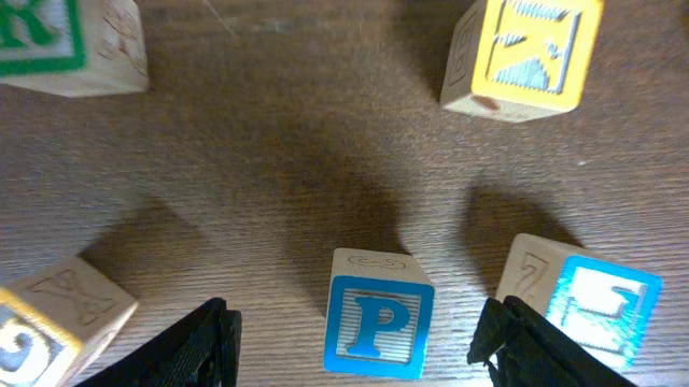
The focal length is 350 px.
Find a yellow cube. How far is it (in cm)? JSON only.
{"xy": [522, 39], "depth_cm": 9.7}
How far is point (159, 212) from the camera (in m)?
0.13
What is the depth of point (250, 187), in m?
0.13
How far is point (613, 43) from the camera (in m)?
0.13
